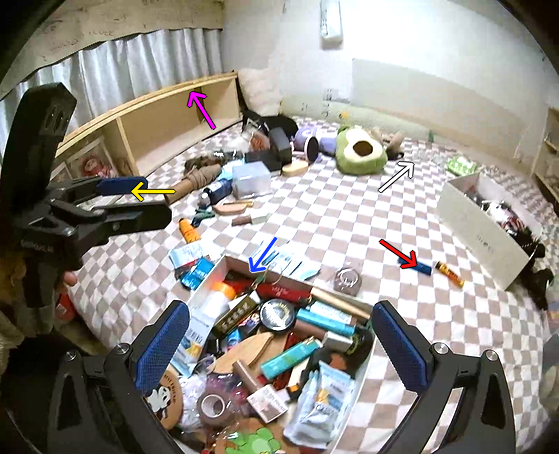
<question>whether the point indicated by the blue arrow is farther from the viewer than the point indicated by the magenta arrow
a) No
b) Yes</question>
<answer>a</answer>
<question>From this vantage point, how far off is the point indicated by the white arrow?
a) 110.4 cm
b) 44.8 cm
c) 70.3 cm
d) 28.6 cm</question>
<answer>c</answer>
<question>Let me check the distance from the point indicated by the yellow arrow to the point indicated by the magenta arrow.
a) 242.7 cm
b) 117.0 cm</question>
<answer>b</answer>
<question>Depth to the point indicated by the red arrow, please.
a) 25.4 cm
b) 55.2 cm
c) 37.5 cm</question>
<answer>c</answer>
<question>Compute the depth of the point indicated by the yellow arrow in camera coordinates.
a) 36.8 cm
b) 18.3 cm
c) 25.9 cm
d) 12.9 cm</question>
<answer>b</answer>
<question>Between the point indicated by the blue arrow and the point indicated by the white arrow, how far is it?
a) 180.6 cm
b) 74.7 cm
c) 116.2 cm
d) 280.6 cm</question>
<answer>b</answer>
